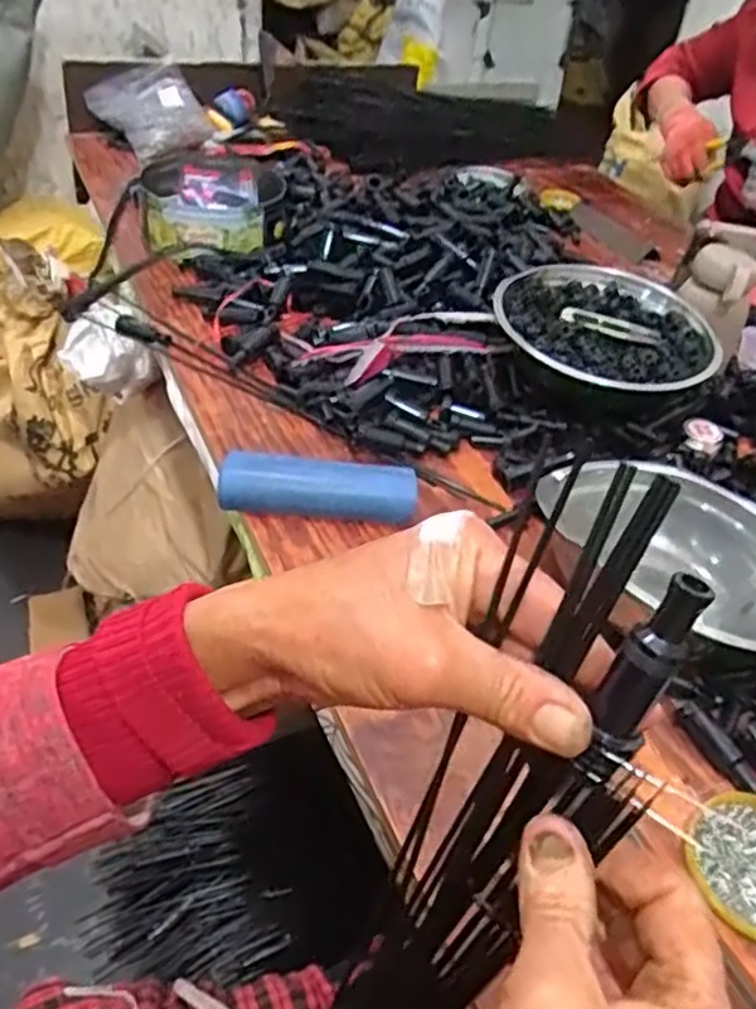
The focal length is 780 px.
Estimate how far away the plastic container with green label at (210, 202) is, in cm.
99.6
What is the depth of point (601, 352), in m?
0.764
